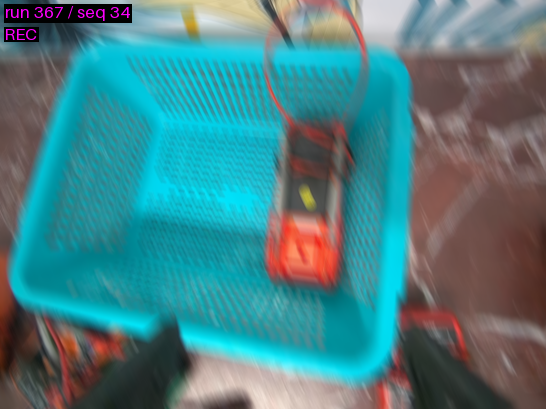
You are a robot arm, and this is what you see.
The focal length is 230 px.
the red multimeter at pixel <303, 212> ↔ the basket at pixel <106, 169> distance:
246mm.
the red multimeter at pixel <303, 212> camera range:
247mm.
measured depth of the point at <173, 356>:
95mm.
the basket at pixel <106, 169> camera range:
294mm.
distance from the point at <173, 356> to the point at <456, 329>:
262mm.
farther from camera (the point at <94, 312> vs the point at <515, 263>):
The point at <515, 263>.
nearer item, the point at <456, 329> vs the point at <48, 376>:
The point at <456, 329>.
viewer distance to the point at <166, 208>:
330mm.
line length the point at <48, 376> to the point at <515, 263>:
556mm.
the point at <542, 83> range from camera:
272mm.
